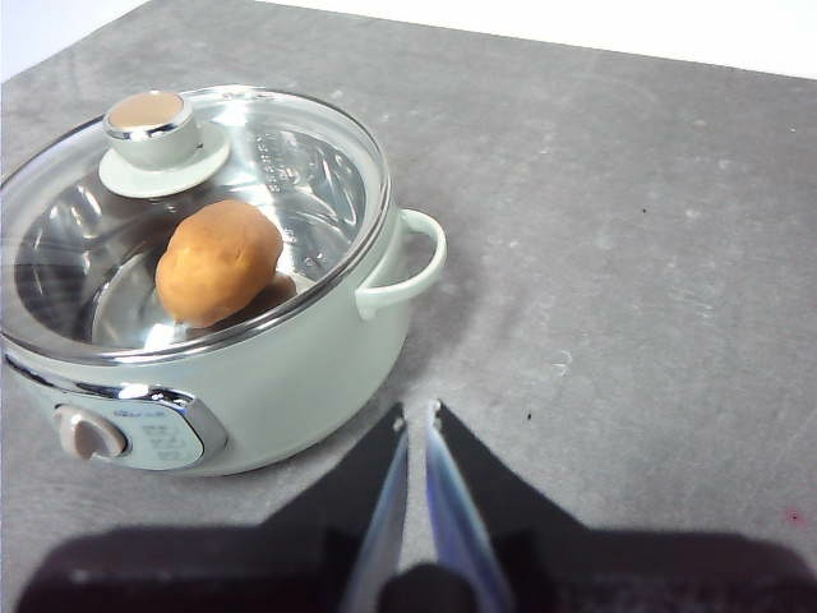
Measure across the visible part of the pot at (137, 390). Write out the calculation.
Real size ≈ 25.1 cm
Opposite edges: (224, 87), (224, 473)
Size in pixels = 473 - 87 = 386 px
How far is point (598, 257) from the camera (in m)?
0.474
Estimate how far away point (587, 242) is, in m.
0.488
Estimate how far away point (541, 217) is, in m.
0.512
